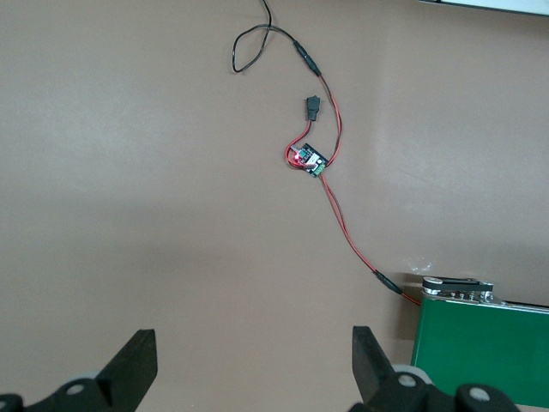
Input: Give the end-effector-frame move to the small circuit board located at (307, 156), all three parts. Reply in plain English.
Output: It needs 5.9 centimeters to the right, 11.5 centimeters up and 38.8 centimeters forward.
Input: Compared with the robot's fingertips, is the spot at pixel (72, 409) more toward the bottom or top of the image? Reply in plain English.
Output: The spot at pixel (72, 409) is closer to the bottom edge than the robot's fingertips.
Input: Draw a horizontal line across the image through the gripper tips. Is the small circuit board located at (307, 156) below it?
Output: No.
